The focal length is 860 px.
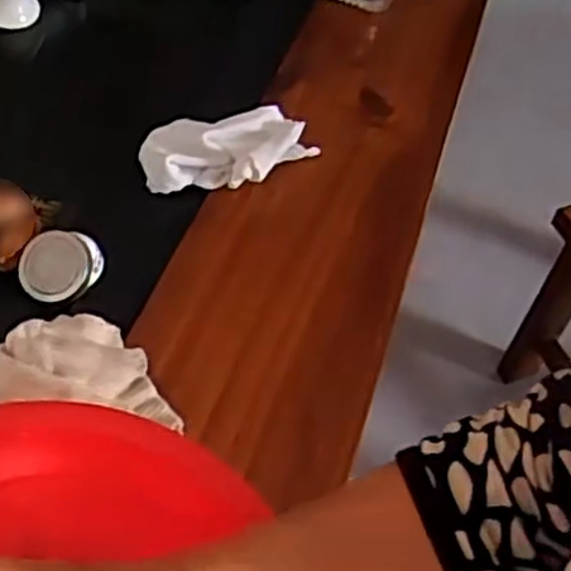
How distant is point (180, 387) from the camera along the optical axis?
62.7cm

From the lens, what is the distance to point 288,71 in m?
0.874

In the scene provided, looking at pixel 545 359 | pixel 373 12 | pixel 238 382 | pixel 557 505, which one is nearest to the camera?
pixel 557 505

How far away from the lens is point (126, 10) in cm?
94.2

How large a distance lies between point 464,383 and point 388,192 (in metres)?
0.816

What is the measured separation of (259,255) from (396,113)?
24.6 cm

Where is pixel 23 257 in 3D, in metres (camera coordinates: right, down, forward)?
(-0.209, -0.023, 0.674)

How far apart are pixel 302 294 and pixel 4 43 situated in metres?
0.470

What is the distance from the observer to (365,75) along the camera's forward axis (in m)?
0.888

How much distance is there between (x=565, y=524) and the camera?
1.235 feet

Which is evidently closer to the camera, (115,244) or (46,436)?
(46,436)

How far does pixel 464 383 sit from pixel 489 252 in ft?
0.858

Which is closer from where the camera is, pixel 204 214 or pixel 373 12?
pixel 204 214

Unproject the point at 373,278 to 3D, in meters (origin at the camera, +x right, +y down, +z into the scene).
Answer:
(0.073, -0.007, 0.724)

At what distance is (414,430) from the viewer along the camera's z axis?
1.504 meters

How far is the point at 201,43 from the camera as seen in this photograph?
0.967 metres

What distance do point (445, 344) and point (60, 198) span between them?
0.953 metres

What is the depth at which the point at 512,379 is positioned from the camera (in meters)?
1.542

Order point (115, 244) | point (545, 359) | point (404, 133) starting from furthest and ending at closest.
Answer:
point (545, 359) → point (404, 133) → point (115, 244)

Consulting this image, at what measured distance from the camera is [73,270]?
67.5 centimetres

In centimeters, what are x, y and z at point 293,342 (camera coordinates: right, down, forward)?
(0.6, 4.3, 67.1)

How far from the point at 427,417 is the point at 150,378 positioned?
0.970 metres

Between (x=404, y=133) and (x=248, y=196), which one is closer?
(x=248, y=196)
